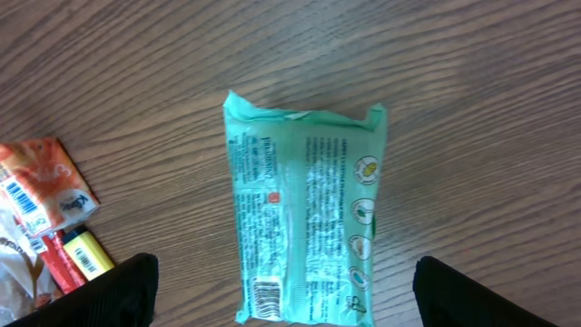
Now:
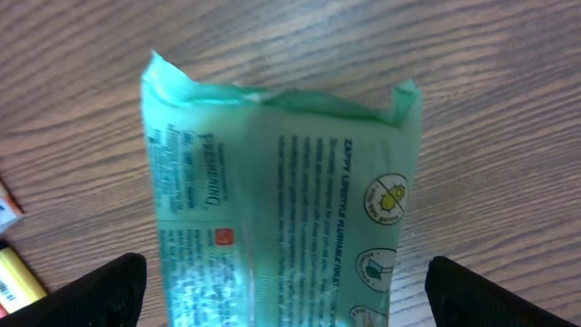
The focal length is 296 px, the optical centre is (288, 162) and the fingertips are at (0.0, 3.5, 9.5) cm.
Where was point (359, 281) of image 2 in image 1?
[353, 219]
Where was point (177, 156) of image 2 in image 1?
[248, 150]
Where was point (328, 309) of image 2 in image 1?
[336, 239]
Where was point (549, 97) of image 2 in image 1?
[497, 105]
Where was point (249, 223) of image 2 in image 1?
[289, 188]
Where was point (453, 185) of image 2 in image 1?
[430, 173]
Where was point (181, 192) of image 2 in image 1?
[250, 171]
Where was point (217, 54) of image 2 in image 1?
[249, 79]
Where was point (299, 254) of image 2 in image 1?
[318, 206]
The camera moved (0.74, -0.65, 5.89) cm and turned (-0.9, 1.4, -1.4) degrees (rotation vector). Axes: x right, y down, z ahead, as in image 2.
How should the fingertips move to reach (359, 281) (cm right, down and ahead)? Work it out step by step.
Same point in image 1: (353, 219)
Lens distortion: small
Corrected for the turn = (353, 219) rotated by (0.9, -1.4, 1.4) degrees = (344, 215)
Parallax in y = 215 − 281 = -66 px
Pixels from centre = 215 − 162 = 53 px
Depth = (focal length × move down − pixels from centre × move ahead) / parallax = (296 × (-0.65) − 53 × 5.89) / (-66) = (-192.4 − 312.17) / (-66) = -504.57 / (-66) = 7.6 cm
Right of the camera = (x − centre x) × depth / focal length = (359 − 288) × 7.6 / 296 = 1.8 cm
Down from the camera = (y − centre y) × depth / focal length = (281 − 162) × 7.6 / 296 = 3.1 cm
From the fingertips = (right, down, depth) − fingertips = (1.8, 3.1, 7.6) − (0.0, 3.5, 9.5) = (1.8, -0.4, -1.9) cm
Between the fingers? maybe
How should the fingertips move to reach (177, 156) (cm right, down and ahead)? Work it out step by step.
Same point in image 1: (248, 150)
Lens distortion: small
Corrected for the turn = (248, 150) rotated by (0.9, -1.4, 1.4) degrees = (241, 144)
Parallax in x = 241 − 177 = 64 px
Pixels from centre = 241 − 288 = -47 px
Depth = (focal length × move right − pixels from centre × move ahead) / parallax = (296 × 0.74 − (-47) × 5.89) / 64 = (219.04 − (-276.83)) / 64 = 495.87 / 64 = 7.7 cm
Right of the camera = (x − centre x) × depth / focal length = (177 − 288) × 7.7 / 296 = -2.9 cm
Down from the camera = (y − centre y) × depth / focal length = (156 − 162) × 7.7 / 296 = -0.2 cm
From the fingertips = (right, down, depth) − fingertips = (-2.9, -0.2, 7.7) − (0.0, 3.5, 9.5) = (-2.9, -3.7, -1.8) cm
Between the fingers? no
